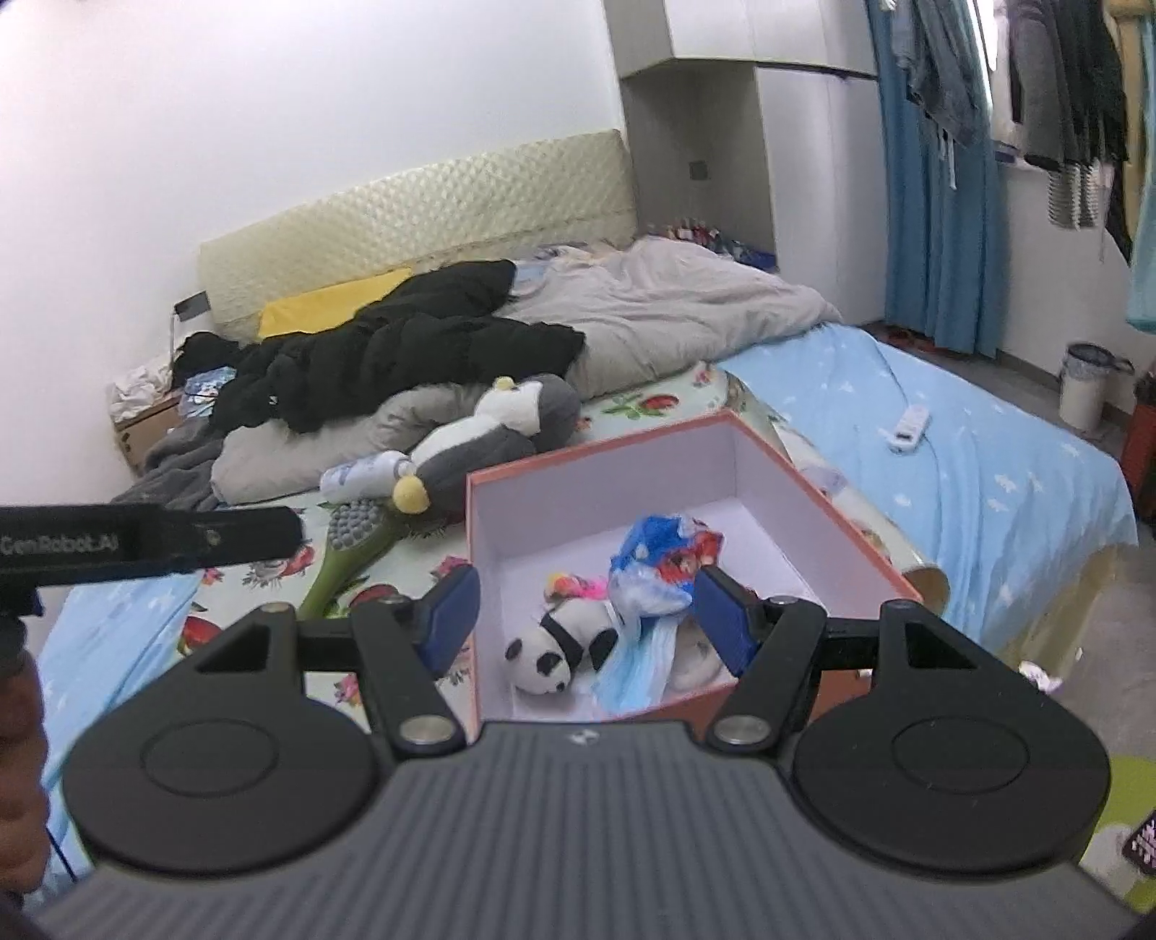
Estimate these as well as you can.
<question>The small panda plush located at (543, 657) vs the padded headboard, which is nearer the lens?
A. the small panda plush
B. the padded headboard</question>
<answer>A</answer>
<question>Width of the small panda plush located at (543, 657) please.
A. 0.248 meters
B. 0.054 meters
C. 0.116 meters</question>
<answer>B</answer>
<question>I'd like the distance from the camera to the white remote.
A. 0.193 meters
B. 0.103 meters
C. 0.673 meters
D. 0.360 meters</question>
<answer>C</answer>
